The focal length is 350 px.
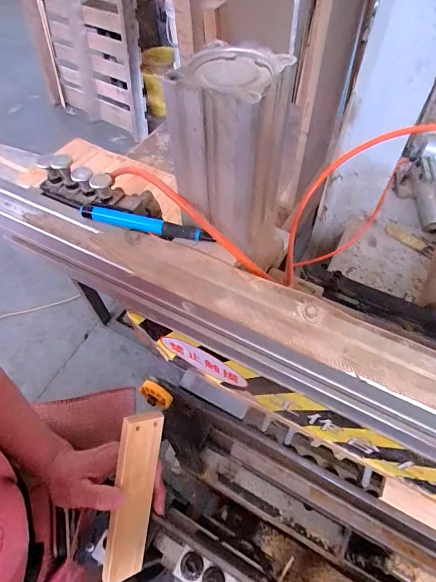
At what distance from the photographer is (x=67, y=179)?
1.033 ft

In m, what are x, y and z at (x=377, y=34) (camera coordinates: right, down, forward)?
(0.269, -0.432, 0.588)

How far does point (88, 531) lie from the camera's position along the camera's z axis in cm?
43.6

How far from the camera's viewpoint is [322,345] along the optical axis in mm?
239

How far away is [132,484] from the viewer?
357 mm

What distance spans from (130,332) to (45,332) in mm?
393

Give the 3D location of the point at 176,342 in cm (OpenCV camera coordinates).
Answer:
(-4.4, 5.3, 36.4)

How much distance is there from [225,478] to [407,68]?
874 millimetres

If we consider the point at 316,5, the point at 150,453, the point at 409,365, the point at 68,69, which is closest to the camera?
the point at 409,365

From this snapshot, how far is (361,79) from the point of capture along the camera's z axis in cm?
64.5

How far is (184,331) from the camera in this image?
330 mm

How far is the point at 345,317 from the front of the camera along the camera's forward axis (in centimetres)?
25.0

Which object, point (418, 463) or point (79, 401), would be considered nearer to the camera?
point (418, 463)

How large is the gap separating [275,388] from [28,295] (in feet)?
4.98

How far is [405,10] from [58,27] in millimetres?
1840

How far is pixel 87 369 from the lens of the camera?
4.769 ft

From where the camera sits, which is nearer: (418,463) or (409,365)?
(409,365)

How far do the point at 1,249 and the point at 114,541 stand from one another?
63.05 inches

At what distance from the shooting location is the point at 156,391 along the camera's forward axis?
1.570ft

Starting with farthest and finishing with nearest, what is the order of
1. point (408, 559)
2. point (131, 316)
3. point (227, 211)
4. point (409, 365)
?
point (131, 316) → point (408, 559) → point (227, 211) → point (409, 365)

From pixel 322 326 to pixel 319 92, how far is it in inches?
32.94

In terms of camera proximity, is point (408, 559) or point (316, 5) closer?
point (408, 559)

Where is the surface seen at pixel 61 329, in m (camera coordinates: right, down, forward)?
(-0.676, 0.166, 1.511)
